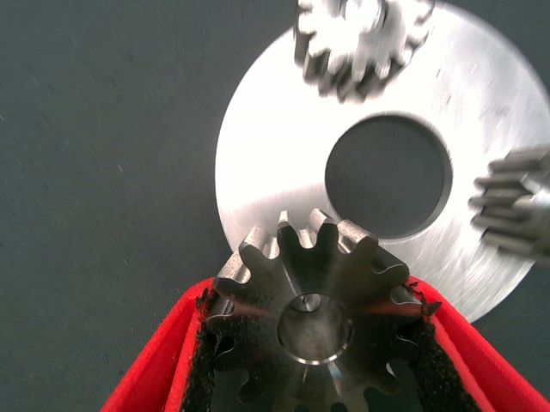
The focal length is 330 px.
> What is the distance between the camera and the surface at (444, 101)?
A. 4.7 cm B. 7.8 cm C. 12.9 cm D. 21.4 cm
C. 12.9 cm
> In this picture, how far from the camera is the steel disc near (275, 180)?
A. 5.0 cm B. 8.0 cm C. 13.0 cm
C. 13.0 cm
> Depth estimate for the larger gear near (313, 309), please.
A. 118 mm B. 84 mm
B. 84 mm
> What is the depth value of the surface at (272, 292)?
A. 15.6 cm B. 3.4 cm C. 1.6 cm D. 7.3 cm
D. 7.3 cm
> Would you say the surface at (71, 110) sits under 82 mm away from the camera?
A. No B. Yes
A. No
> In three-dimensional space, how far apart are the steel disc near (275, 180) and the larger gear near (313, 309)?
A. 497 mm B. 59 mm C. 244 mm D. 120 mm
B. 59 mm
